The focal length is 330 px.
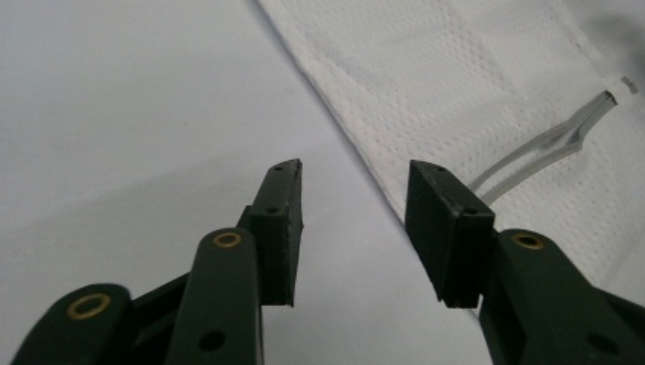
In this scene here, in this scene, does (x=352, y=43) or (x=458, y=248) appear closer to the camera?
(x=458, y=248)

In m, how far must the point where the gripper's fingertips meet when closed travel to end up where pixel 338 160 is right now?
0.058

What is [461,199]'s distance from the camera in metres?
0.082

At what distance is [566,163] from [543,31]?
0.139 metres

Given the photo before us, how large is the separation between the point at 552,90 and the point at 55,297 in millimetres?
320

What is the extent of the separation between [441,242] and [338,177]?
0.087 metres

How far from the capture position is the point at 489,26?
0.260m

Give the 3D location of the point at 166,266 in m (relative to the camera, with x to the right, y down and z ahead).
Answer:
(-0.059, 0.032, 0.124)

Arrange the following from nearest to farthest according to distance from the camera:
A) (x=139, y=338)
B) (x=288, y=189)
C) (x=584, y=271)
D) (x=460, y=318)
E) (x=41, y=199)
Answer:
1. (x=139, y=338)
2. (x=288, y=189)
3. (x=41, y=199)
4. (x=460, y=318)
5. (x=584, y=271)

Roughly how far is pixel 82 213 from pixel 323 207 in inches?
3.77

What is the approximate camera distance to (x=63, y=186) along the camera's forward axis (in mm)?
124

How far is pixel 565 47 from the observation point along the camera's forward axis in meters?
0.286

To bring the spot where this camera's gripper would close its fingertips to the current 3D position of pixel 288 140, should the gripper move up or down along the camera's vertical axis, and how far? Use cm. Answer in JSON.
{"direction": "up", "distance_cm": 2.3}

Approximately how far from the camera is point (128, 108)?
0.144 metres

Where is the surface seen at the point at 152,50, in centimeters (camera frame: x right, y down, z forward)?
(-8.2, -6.4, 15.9)

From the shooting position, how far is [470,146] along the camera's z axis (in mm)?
195

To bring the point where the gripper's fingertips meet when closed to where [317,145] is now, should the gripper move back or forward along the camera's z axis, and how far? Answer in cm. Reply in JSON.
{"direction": "forward", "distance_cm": 5.6}

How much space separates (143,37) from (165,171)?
7.3cm

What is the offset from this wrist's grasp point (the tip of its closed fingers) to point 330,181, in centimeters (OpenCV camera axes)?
(-0.6, -0.2, 5.0)

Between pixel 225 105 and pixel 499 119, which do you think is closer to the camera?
pixel 225 105

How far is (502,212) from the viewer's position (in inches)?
7.43

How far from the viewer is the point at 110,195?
128 millimetres

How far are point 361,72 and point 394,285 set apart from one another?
0.120 meters

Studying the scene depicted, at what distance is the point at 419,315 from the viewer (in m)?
0.149

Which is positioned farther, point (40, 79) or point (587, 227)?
point (587, 227)

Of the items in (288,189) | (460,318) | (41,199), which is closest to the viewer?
(288,189)

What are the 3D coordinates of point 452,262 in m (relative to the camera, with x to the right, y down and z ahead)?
(0.031, 0.019, 0.079)
